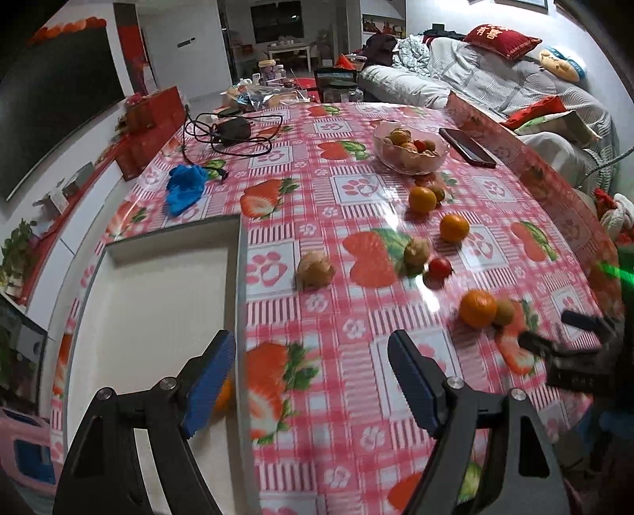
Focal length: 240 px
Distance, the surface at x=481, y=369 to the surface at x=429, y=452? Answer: 8.6 cm
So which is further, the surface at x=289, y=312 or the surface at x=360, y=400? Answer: The surface at x=289, y=312
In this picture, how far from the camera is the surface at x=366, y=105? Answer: 54.8 cm
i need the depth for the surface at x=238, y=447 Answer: 14.3 cm
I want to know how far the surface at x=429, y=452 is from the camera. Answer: 13.0 cm
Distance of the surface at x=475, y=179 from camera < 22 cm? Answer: No
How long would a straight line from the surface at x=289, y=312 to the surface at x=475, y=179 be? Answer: 37.8 cm
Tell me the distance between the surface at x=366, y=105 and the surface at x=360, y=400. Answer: 68.6 cm
